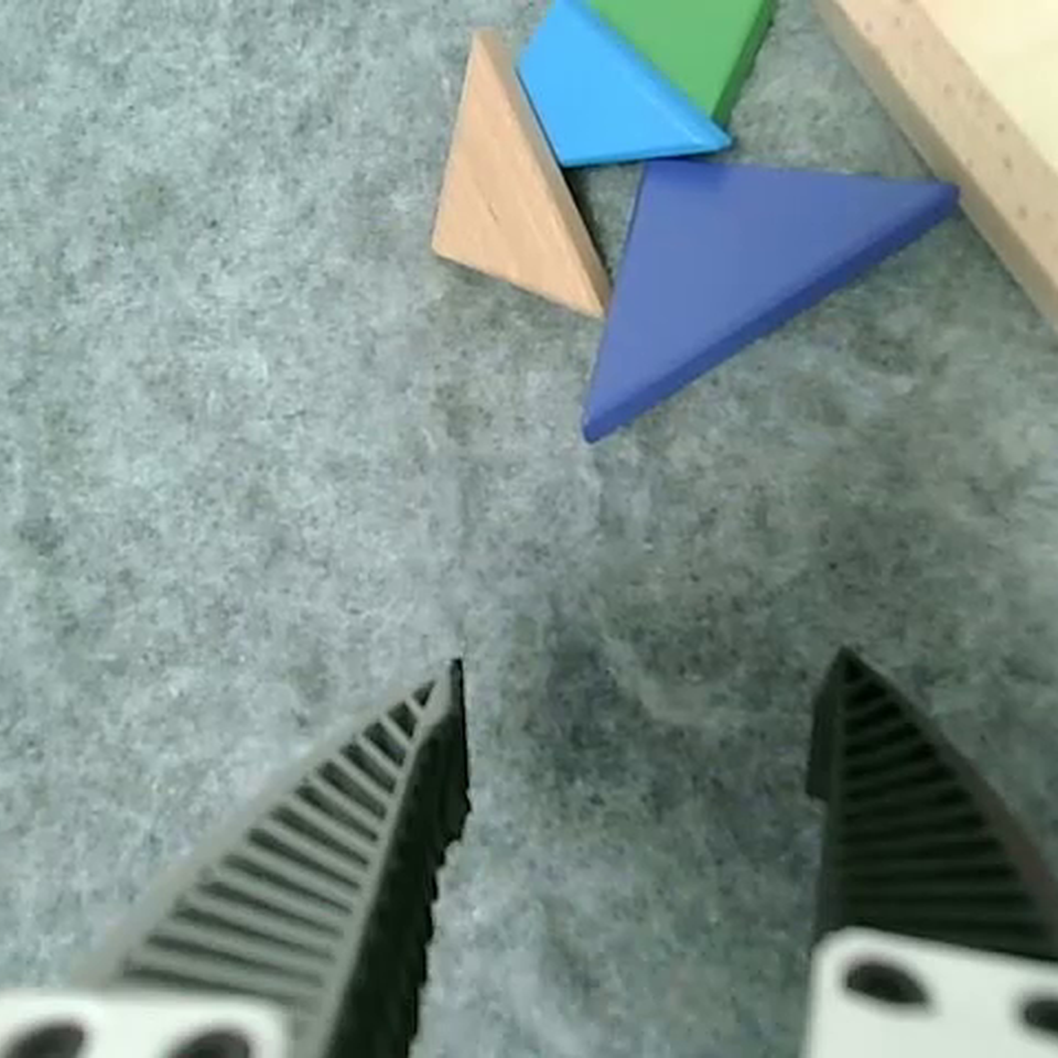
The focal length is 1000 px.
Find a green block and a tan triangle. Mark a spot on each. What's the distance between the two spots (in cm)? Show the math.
Green block: pixel (704, 42), depth ≈ 14.9 cm
Tan triangle: pixel (508, 214), depth ≈ 14.6 cm
Offset in the image plane ≈ 3.9 cm
Depth offset = 14.9 - 14.6 = 0.3 cm
Straight-line distance = √(offset in the image plane² + depth offset²) = √(3.9² + 0.3²) = 3.9 cm
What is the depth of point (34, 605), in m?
0.158
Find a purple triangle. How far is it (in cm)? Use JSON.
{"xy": [737, 247], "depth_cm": 14.0}
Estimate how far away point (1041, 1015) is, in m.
0.069
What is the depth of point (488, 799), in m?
0.135
